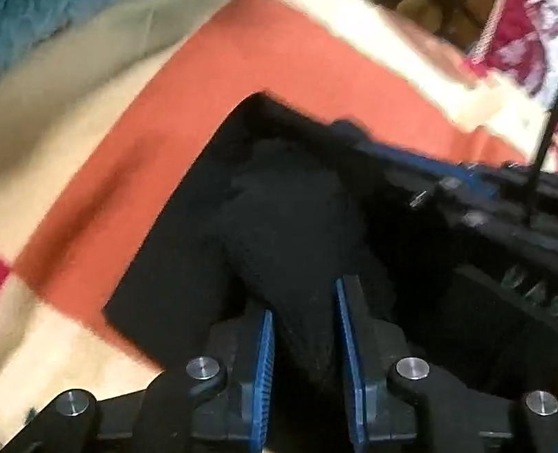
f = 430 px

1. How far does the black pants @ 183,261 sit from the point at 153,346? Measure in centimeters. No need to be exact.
~4 centimeters
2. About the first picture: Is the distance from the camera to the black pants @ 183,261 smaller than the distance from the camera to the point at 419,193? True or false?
False
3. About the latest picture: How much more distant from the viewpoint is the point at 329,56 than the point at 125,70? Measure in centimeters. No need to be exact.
~8 centimeters
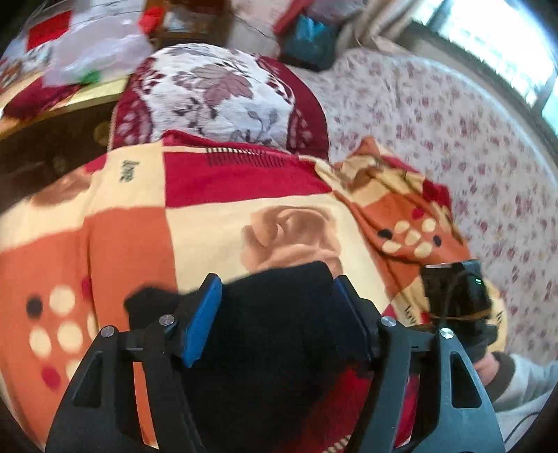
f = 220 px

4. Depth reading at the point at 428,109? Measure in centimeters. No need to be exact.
~43 centimeters
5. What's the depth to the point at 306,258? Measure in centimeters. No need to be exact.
~29 centimeters
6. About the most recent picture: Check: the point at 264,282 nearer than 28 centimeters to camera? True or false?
True
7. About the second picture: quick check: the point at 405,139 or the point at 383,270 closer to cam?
The point at 383,270
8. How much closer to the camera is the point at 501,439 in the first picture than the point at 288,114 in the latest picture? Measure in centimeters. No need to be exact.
38 centimeters
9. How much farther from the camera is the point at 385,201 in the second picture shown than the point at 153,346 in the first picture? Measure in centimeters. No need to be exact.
28 centimeters
